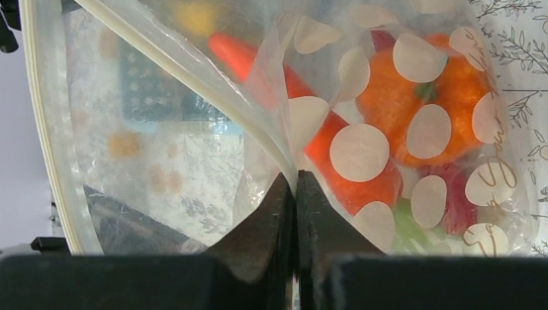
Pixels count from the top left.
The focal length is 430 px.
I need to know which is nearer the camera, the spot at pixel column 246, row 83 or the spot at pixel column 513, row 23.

spot at pixel column 246, row 83

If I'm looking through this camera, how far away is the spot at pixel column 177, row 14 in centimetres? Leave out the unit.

12.4

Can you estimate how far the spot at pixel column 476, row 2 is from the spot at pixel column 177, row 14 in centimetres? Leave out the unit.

23.0

